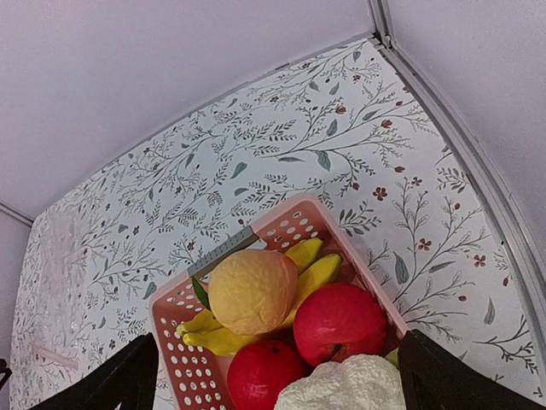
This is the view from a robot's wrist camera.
The camera sees pixel column 131, row 333 at a depth of 373 mm.
The camera sees pixel column 441, row 55 at a depth of 331 mm.
The camera sees pixel column 265, row 336 at a depth of 257 mm.
The camera sees pixel column 76, row 155 at a depth of 620 mm.
The camera sees pixel column 132, row 102 at a depth of 542 mm.
The camera sees pixel column 345, row 95 at a depth of 411 mm.
The estimated depth of pixel column 237, row 352 from the camera is 241 mm.
The actual distance between pixel column 237, row 352 and pixel column 132, row 102 is close to 533 mm.
